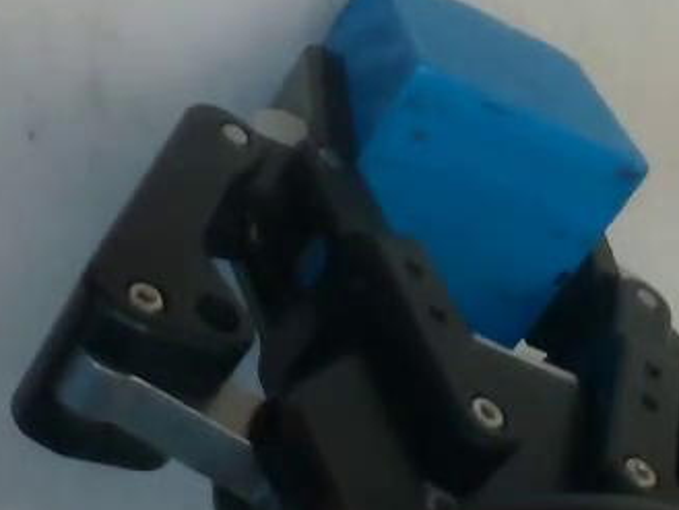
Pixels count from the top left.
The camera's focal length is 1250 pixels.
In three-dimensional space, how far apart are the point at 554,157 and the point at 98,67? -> About 0.107 m.
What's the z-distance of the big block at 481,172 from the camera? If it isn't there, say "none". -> The big block at 481,172 sits about 0.216 m away.
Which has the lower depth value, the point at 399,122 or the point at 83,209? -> The point at 399,122.
